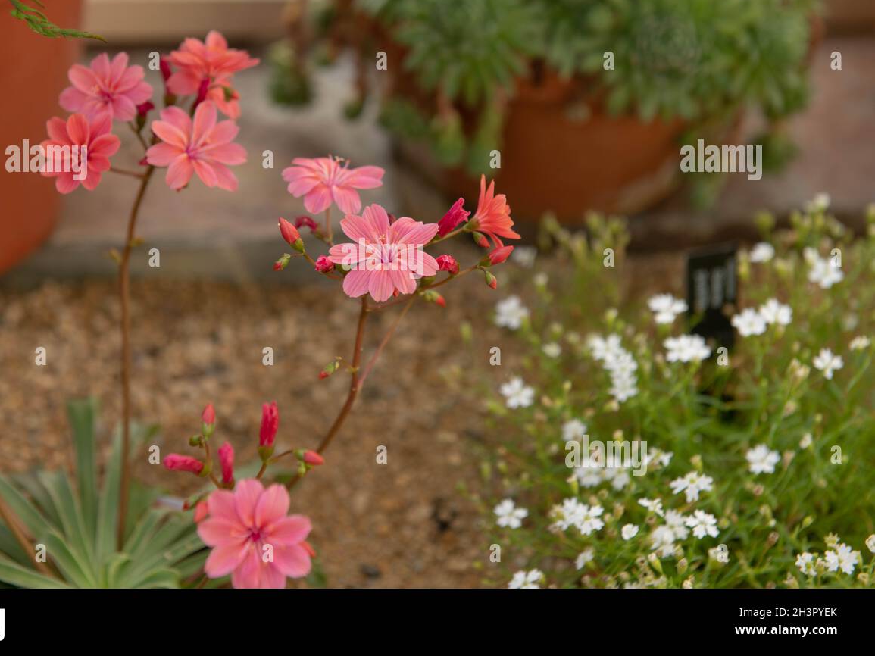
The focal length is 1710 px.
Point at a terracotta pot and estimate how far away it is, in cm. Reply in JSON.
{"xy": [576, 157], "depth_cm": 80.6}
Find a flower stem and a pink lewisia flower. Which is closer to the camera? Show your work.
Flower stem: pixel (127, 355), depth ≈ 60.3 cm
Pink lewisia flower: pixel (253, 535), depth ≈ 49.3 cm
Depths: 49.3 < 60.3
Closer: pink lewisia flower
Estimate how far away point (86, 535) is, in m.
0.619
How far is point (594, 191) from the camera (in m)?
0.821
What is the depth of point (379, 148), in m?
0.879
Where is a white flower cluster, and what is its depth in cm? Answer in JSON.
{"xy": [615, 364], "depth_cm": 63.1}
